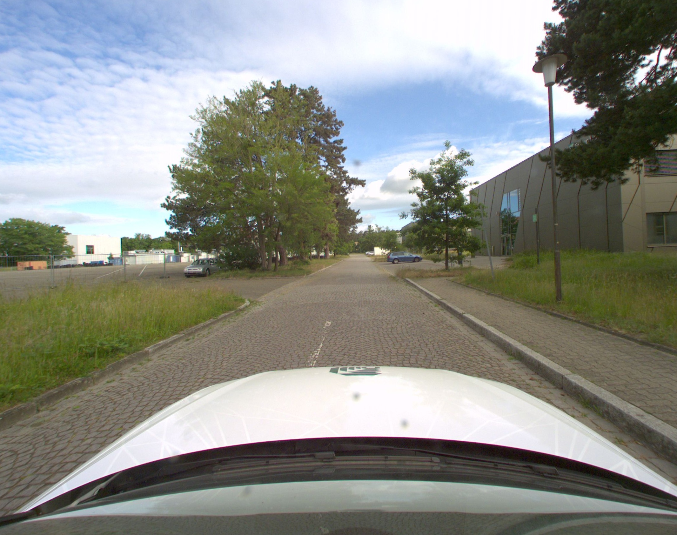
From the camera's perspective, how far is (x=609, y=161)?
879 centimetres

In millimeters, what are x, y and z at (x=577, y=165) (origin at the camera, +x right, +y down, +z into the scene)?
(9237, -3876, 11325)

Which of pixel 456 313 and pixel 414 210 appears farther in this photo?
pixel 414 210

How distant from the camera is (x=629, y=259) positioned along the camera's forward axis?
16.7 metres

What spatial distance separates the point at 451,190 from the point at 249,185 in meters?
13.2

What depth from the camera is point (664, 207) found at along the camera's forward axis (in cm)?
1903

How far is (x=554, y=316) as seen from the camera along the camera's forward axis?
6.11 meters

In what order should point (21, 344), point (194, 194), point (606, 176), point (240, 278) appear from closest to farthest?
point (21, 344)
point (606, 176)
point (240, 278)
point (194, 194)

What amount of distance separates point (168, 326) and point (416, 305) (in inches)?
246

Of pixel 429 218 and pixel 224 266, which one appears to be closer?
pixel 429 218

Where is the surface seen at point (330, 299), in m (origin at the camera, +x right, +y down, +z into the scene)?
(-0.25, 1.04, 10.17)

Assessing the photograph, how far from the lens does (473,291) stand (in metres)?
10.1

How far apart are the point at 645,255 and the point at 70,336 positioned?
25.7m

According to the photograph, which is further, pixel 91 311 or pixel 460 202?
pixel 460 202

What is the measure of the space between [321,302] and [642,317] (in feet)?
24.3

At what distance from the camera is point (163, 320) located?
6900mm

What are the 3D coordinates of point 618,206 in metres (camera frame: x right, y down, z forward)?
(18.72, -4.00, 19.66)

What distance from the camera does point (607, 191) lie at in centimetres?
2032

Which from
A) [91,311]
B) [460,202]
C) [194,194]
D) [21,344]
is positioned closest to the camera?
[21,344]

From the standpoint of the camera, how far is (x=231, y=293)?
10980 mm

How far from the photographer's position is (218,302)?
30.9 feet

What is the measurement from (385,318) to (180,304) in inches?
203

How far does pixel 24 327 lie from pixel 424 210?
49.9 feet
